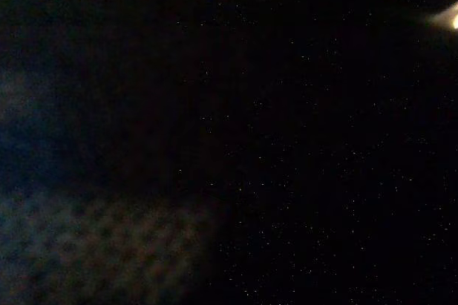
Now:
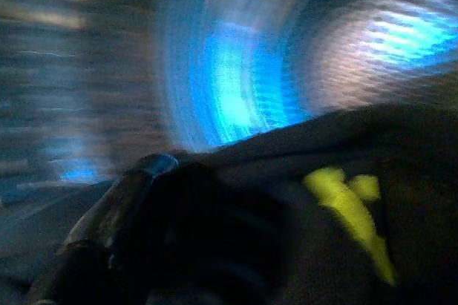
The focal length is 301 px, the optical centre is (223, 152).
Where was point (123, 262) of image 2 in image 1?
on the gripper
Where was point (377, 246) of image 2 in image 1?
out of view
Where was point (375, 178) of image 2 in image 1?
out of view
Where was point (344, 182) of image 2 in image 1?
out of view
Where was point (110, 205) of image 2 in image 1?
on the gripper
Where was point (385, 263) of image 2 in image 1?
out of view
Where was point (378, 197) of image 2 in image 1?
out of view
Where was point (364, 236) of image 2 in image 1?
out of view
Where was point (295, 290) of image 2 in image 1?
on the gripper
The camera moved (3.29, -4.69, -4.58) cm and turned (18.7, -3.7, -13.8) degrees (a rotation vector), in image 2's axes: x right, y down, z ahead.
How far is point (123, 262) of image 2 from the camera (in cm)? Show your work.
Same point in image 1: it moves with the camera, so can't triangulate
Depth by eye ≈ 6.0 cm
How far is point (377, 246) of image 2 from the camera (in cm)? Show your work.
Same point in image 1: out of view, so can't triangulate
Depth by eye ≈ 8.1 cm
